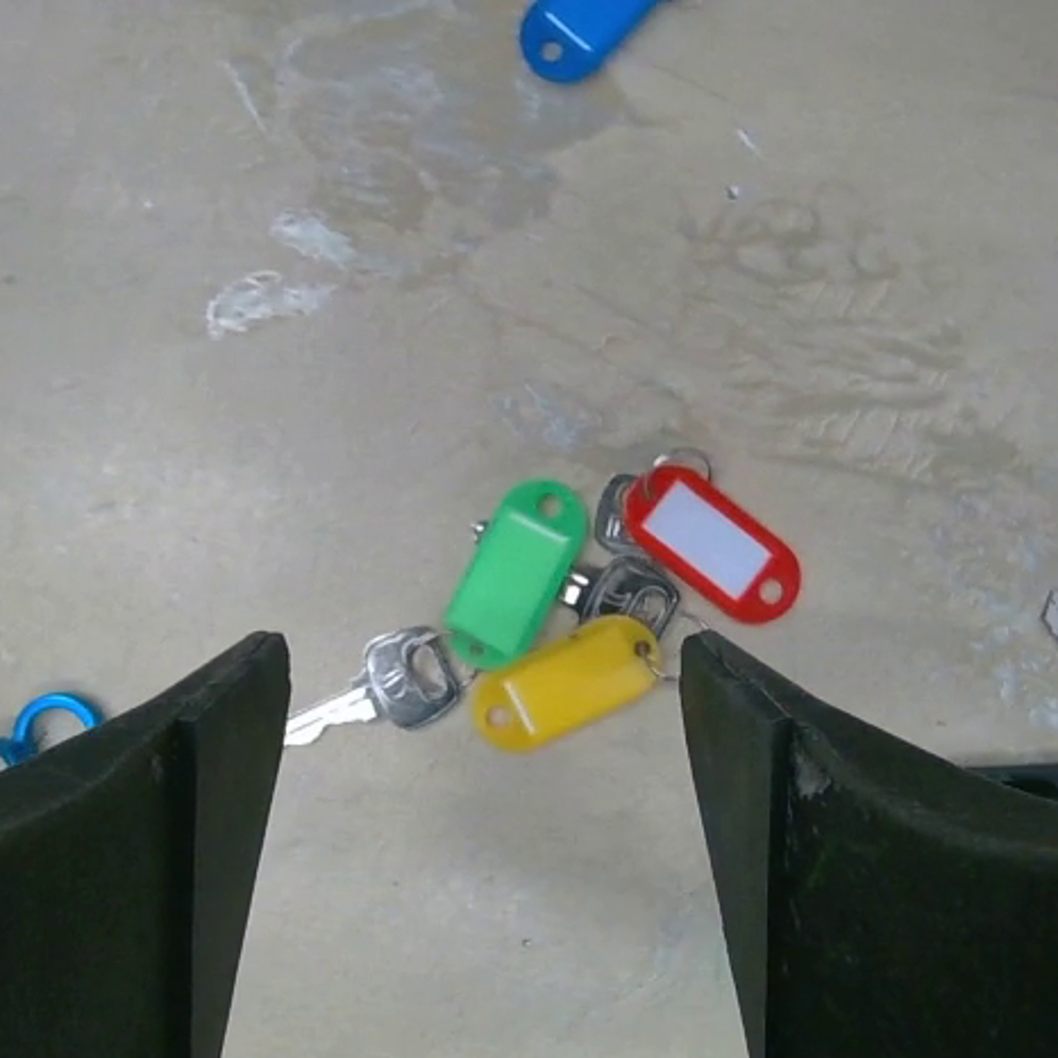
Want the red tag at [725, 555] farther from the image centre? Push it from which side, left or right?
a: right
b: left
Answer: b
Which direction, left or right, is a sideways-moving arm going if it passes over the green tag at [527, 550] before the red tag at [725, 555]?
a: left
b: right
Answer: b
